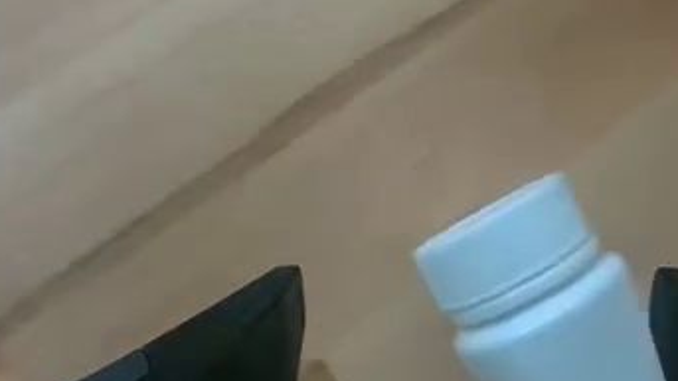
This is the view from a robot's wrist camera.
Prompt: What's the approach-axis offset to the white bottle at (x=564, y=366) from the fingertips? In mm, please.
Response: ~8 millimetres

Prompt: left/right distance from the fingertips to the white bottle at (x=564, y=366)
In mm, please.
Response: Right: 17 millimetres

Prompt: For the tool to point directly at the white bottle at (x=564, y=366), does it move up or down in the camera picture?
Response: Down

